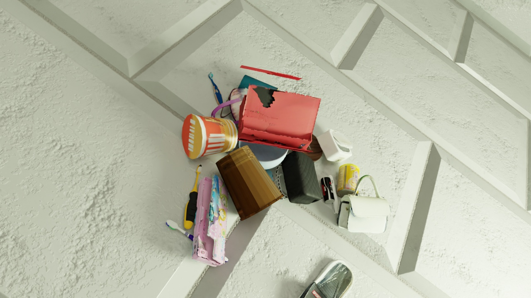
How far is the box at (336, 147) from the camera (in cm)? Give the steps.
Opposite edges: (327, 130), (343, 160)
True size: about 11.4 cm
Size in the image = sqrt((343 - 327)^2 + (160 - 130)^2) = 34 px
Focal length: about 380 px
Depth = focal length * true size / size in the image = 380 * 11.4 / 34 = 127.4 cm
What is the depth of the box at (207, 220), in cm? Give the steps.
Opposite edges: (213, 175), (213, 266)
True size: about 23.4 cm
Size in the image = 266 - 175 = 91 px
Depth = focal length * true size / size in the image = 380 * 23.4 / 91 = 97.7 cm
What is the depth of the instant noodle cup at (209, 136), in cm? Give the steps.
Opposite edges: (181, 136), (237, 136)
True size: about 16.0 cm
Size in the image = 237 - 181 = 56 px
Depth = focal length * true size / size in the image = 380 * 16.0 / 56 = 108.6 cm
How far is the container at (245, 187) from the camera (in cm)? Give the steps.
Opposite edges: (229, 152), (263, 209)
True size: about 17.8 cm
Size in the image = sqrt((263 - 229)^2 + (209 - 152)^2) = 66 px
Depth = focal length * true size / size in the image = 380 * 17.8 / 66 = 102.5 cm
